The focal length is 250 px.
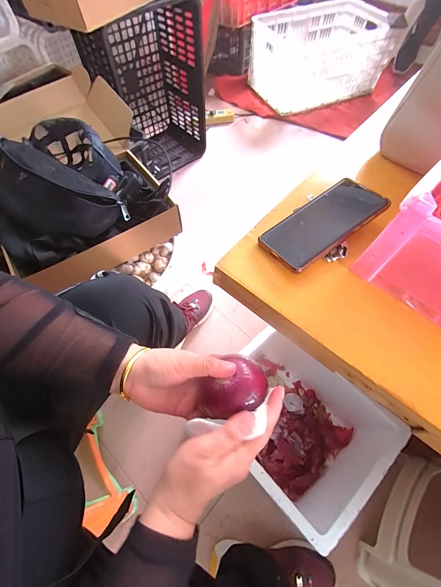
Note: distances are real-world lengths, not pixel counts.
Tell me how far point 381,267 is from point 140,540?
0.36 metres

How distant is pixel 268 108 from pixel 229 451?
1.60 meters

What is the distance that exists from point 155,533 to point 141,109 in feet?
4.47

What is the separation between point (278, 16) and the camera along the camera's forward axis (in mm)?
1351

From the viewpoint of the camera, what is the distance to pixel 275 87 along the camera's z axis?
4.531ft

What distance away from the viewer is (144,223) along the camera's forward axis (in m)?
0.54

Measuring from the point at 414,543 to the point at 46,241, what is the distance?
102.1 cm

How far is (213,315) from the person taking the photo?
0.82 m

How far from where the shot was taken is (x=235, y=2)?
1.22m

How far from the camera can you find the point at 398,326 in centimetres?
29.3

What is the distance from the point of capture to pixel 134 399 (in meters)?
0.27

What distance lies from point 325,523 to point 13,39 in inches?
56.34

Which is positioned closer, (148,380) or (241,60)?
(148,380)

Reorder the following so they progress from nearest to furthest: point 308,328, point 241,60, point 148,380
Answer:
point 148,380 → point 308,328 → point 241,60

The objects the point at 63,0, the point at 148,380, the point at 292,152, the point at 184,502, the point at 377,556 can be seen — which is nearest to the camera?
the point at 184,502

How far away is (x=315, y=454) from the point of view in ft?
1.93

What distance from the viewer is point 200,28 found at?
0.88 metres

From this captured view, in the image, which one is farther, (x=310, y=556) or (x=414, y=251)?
(x=310, y=556)

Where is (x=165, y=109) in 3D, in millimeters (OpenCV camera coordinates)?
(-249, -803, 1160)

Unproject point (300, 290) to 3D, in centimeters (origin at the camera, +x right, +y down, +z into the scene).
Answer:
(9.6, -0.2, 31.6)

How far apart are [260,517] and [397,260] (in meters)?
0.64

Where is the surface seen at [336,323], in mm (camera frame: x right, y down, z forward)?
(132, 36, 296)

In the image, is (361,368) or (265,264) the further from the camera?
(265,264)
